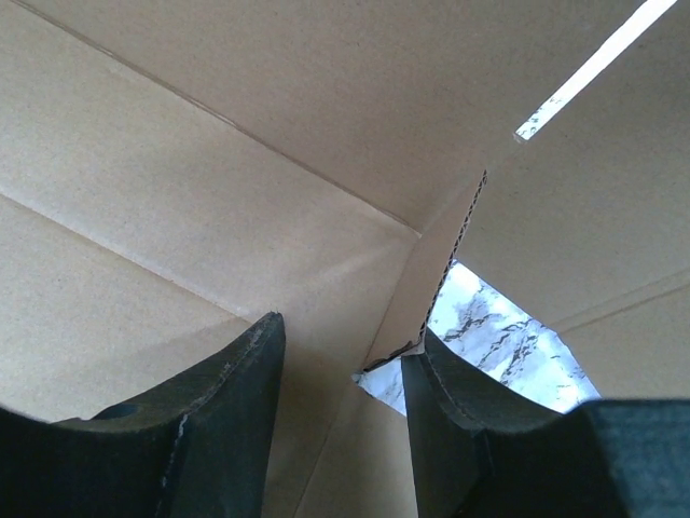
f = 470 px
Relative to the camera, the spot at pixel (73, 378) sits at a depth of 136 mm.
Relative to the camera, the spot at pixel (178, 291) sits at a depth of 154 mm.
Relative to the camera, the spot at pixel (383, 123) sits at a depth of 158 mm.
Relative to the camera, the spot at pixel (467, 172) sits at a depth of 160 mm.
